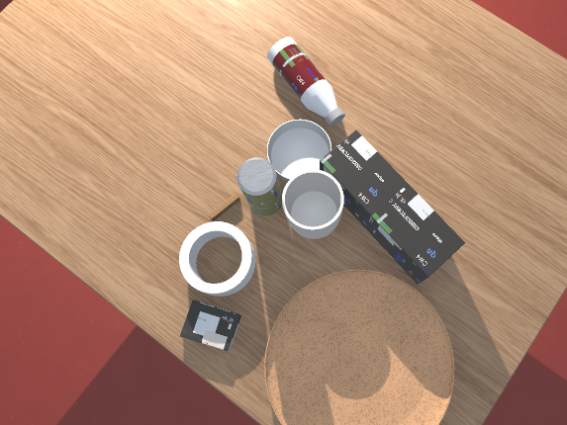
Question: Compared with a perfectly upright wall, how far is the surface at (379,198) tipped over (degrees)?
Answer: 90

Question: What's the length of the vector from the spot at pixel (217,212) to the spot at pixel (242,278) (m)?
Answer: 0.119

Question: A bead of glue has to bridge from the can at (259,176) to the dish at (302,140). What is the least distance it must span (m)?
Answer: 0.013

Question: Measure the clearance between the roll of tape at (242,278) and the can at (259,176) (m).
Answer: 0.038

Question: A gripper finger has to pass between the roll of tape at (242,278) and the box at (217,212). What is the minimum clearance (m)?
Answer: 0.012

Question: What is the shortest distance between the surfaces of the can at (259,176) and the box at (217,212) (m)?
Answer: 0.013

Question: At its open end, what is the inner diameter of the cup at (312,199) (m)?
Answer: 0.078

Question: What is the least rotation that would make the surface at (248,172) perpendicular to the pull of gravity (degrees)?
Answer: 0

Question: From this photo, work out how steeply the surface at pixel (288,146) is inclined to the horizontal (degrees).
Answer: 0

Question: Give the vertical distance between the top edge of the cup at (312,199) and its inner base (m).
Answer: 0.088

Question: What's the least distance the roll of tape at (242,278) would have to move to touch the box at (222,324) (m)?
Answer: 0.014

